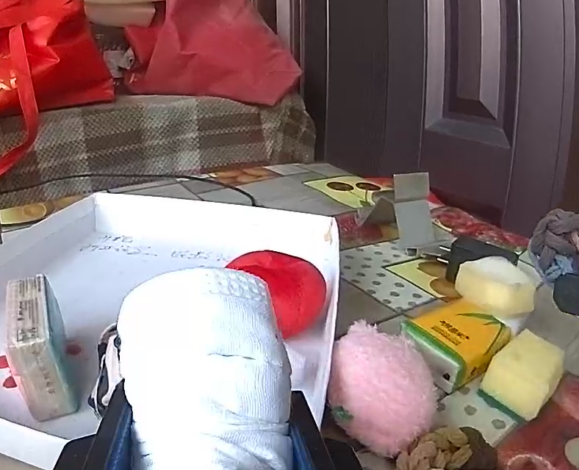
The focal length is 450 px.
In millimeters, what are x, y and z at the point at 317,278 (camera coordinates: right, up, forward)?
(18, -27, 287)

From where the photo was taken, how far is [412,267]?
44.5 cm

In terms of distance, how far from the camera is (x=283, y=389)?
0.339ft

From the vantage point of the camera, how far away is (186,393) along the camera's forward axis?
0.306 feet

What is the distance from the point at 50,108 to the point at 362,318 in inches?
23.25

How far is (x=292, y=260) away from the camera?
0.984 feet

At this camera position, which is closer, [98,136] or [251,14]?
[98,136]

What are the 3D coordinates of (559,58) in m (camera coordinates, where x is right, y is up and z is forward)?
(0.466, 0.307, 0.626)

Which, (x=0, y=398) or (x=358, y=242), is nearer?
(x=0, y=398)

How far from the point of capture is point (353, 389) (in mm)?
203

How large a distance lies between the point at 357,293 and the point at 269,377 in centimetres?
28.3

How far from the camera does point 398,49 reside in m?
0.94

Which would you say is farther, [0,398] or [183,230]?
[183,230]

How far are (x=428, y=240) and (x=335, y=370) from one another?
319mm

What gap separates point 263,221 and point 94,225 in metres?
0.18

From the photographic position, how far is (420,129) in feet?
3.09

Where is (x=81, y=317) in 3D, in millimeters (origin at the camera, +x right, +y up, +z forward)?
(-144, -56, 286)

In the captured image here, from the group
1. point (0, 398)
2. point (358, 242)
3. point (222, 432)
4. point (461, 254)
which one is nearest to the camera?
point (222, 432)

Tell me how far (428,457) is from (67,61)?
2.297 ft

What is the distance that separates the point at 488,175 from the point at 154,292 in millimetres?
845

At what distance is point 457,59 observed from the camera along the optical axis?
83.2 centimetres

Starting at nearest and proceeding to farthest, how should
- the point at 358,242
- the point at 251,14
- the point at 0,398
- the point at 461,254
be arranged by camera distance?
the point at 0,398 < the point at 461,254 < the point at 358,242 < the point at 251,14

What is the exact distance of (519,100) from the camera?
28.92 inches
